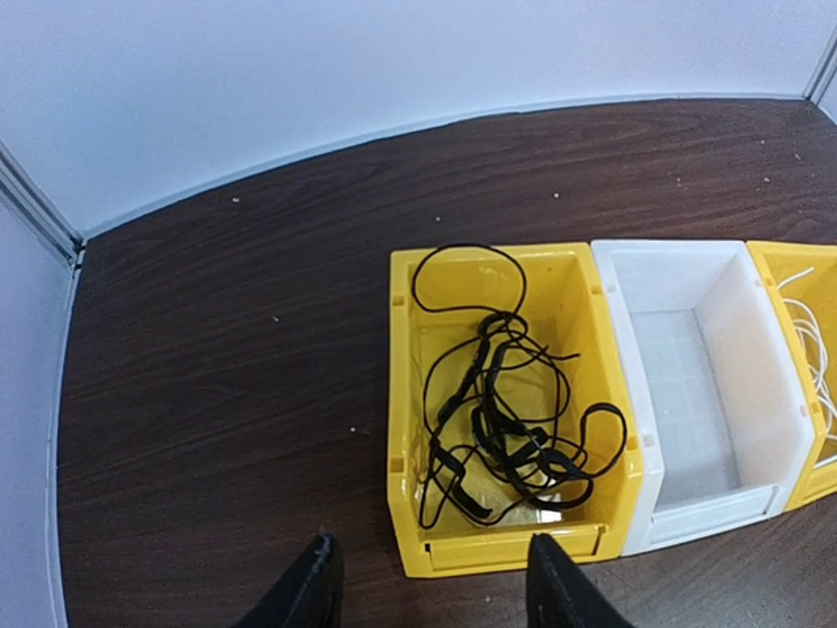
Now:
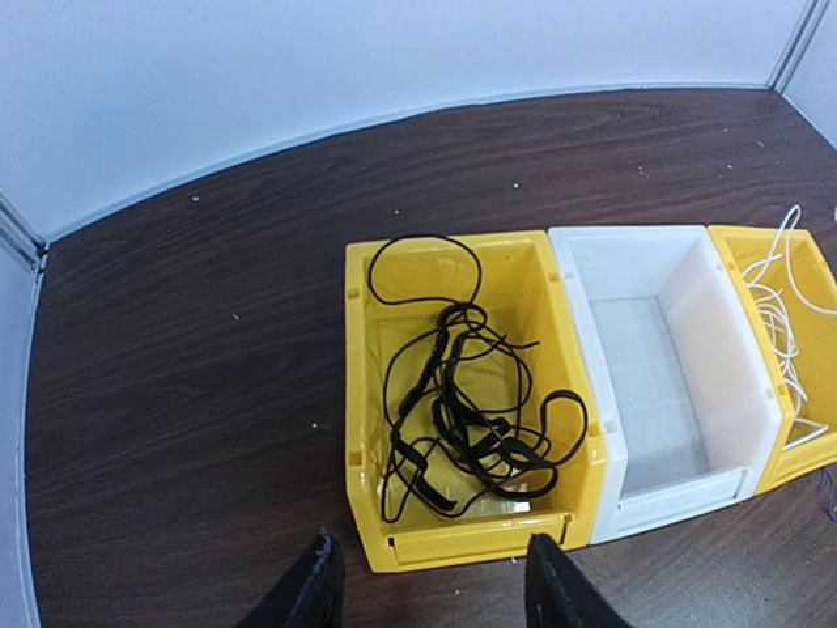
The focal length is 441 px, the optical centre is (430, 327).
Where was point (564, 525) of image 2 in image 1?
[598, 536]
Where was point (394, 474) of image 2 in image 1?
[431, 480]
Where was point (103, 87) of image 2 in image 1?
[144, 87]
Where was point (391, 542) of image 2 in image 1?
[427, 548]
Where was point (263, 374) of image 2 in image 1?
[302, 377]
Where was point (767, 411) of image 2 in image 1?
[800, 428]
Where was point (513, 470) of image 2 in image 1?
[550, 480]
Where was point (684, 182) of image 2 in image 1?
[722, 194]
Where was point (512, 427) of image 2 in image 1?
[549, 437]
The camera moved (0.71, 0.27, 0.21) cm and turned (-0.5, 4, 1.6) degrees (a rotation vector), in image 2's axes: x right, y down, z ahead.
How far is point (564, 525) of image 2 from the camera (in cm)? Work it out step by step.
Match in image 1: (598, 536)
Lens distortion: too large to triangulate
Depth by eye ≈ 20.9 cm
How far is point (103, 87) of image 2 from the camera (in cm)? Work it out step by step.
Match in image 1: (144, 87)
Lens distortion: too large to triangulate
Depth by eye ≈ 29.6 cm
